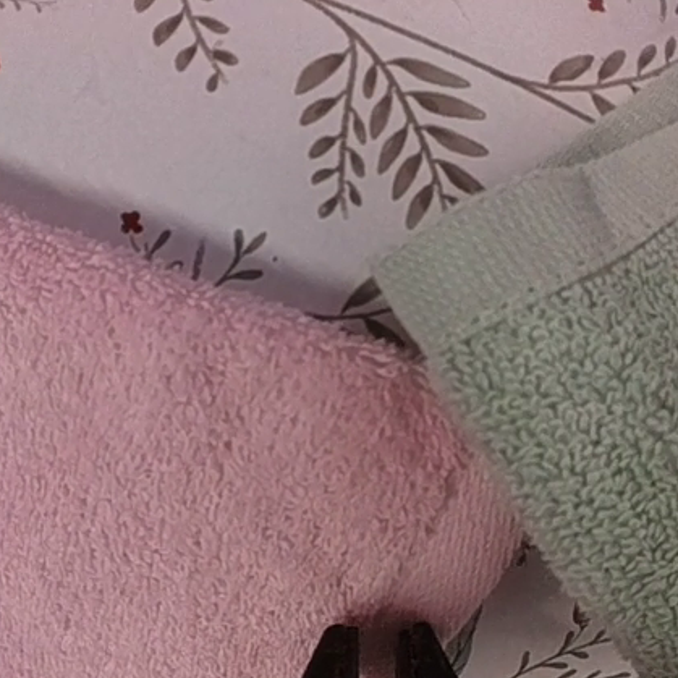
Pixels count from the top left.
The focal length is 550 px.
### Would a gripper entering from the right border of the photo reach the green towel at <652, 348> sooner than one entering from the left border?
Yes.

### Does the part of the pink towel at <135, 478> lie within pixel columns width / 2 to width?
No.

